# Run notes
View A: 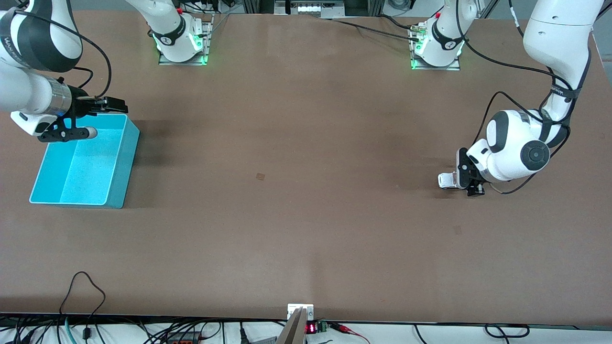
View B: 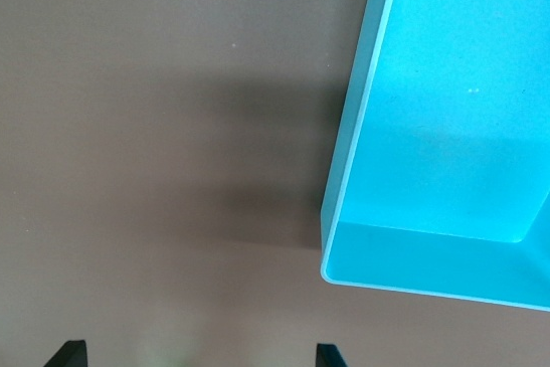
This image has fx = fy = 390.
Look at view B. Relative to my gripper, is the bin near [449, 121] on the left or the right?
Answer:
right
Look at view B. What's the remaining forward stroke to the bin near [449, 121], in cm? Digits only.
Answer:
21.5
